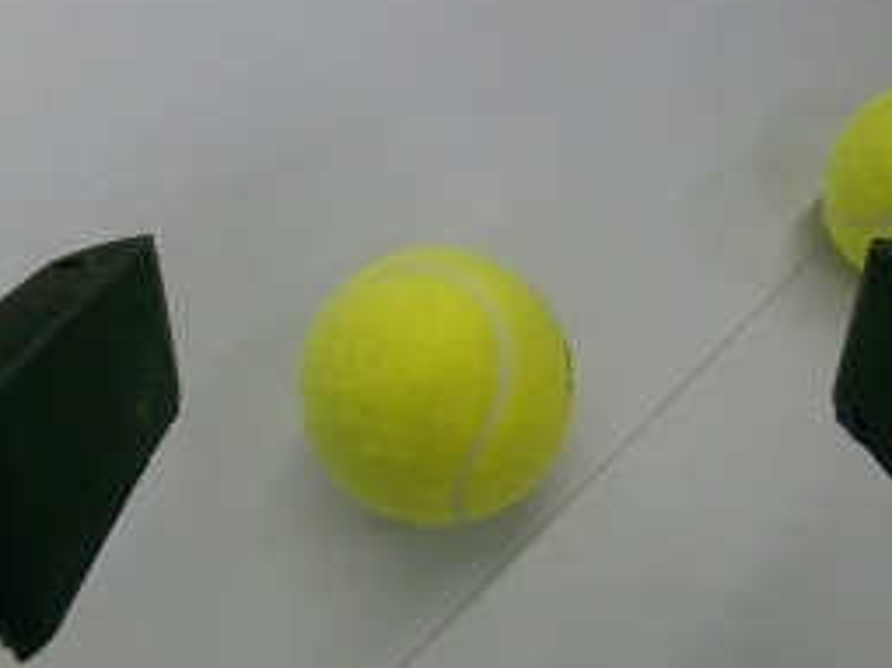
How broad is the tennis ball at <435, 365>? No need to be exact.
Approx. 6 cm.

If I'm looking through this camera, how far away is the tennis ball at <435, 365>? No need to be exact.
Approx. 16 cm.

